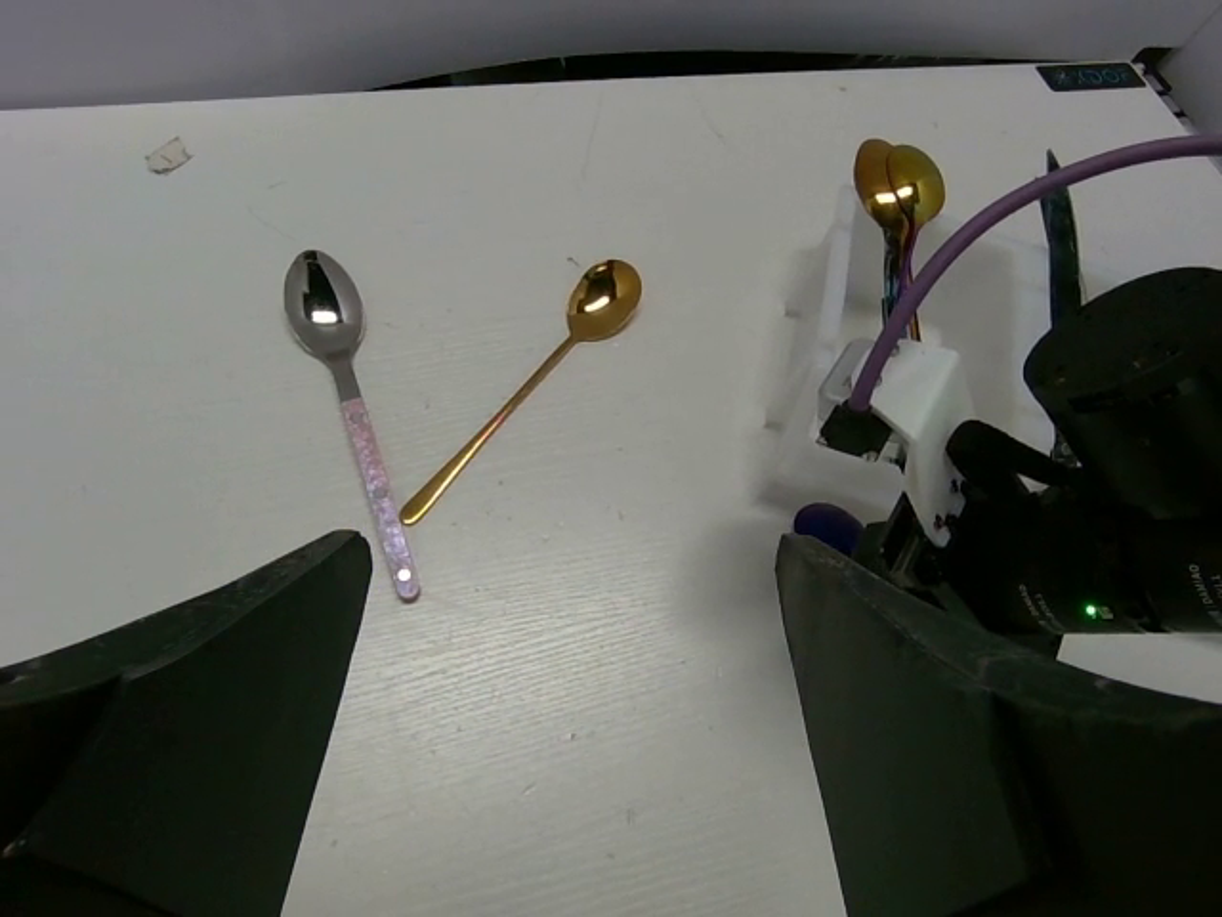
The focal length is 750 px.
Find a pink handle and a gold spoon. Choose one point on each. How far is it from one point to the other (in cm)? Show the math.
Pink handle: pixel (358, 425), depth ≈ 40.6 cm
Gold spoon: pixel (604, 300), depth ≈ 45.5 cm
Offset across the image ≈ 15.5 cm
Depth offset = 45.5 − 40.6 = 4.9 cm
Distance = √(offset across the image² + depth offset²) = √(15.5² + 4.9²) = 16.3 cm
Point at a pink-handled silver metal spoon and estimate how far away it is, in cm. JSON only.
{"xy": [325, 310], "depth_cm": 42.0}
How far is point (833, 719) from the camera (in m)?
0.115
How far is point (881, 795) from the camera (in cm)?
9.6
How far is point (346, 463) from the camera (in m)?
0.404
